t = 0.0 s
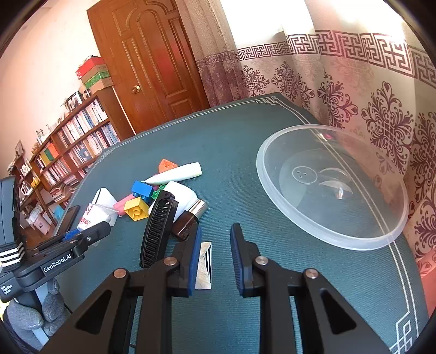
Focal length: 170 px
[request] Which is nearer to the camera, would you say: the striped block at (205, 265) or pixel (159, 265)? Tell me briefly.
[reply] Pixel (159, 265) sits closer.
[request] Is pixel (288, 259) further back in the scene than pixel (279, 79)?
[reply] No
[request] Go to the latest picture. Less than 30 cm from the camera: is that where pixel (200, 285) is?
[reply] Yes
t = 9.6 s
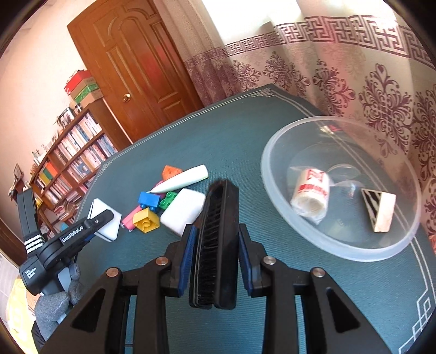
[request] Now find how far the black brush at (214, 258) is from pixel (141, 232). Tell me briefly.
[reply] They're about 20.0 cm apart.
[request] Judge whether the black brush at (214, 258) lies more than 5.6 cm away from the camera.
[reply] Yes
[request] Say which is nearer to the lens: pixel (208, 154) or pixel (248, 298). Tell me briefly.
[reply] Going with pixel (248, 298).
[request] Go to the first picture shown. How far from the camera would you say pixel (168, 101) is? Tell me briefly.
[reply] Looks like 124.4 cm.
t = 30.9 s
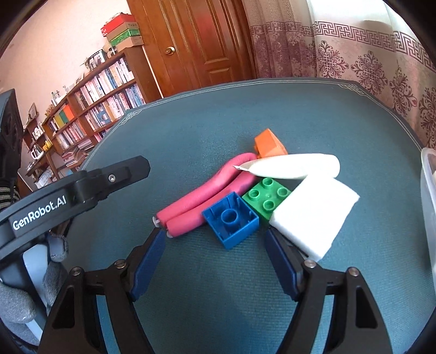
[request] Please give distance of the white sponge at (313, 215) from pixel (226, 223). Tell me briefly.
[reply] They're about 6.1 cm apart.
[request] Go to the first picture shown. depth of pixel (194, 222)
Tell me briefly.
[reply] The depth is 20.4 cm.
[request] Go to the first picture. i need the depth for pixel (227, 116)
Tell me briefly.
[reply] 44.8 cm.
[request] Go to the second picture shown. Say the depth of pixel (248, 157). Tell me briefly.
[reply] Depth: 27.2 cm.
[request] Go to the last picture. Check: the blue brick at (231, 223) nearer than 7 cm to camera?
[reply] No
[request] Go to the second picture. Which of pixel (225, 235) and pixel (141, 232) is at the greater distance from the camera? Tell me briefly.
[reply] Pixel (141, 232) is the farther one.
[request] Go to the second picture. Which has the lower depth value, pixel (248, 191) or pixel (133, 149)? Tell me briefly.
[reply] Pixel (248, 191) is closest.
